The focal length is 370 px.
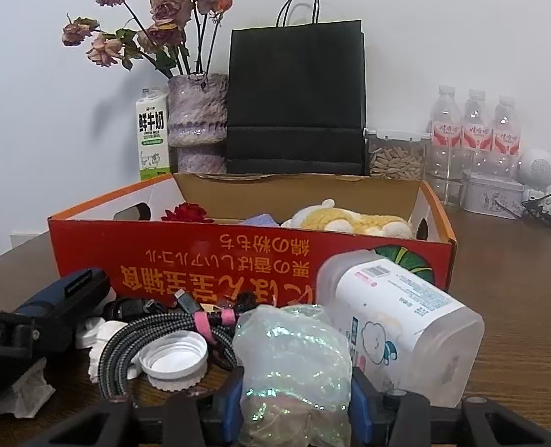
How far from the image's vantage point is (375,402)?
97mm

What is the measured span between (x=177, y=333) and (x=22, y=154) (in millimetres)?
1221

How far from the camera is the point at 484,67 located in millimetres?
622

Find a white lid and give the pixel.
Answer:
(173,359)

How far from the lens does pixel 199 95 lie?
0.695m

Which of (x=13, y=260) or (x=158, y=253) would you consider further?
(x=13, y=260)

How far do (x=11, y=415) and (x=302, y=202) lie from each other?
1.265 feet

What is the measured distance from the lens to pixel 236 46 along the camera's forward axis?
2.178 ft

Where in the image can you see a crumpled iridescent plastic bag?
(292, 376)

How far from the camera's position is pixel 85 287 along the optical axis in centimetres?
22.9

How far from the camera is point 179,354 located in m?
0.198

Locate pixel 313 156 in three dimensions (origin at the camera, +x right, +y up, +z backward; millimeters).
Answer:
(68, 125, -668)

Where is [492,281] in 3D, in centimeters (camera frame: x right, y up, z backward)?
(21.3, -5.0, -31.4)

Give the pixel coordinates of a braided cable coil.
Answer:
(132,342)

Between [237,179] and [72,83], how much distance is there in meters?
0.803

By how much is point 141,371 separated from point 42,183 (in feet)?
3.693

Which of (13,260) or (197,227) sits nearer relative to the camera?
(197,227)

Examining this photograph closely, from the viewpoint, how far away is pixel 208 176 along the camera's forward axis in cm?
48.8

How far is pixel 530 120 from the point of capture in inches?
24.29

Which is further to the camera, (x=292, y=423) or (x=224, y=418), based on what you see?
(x=292, y=423)
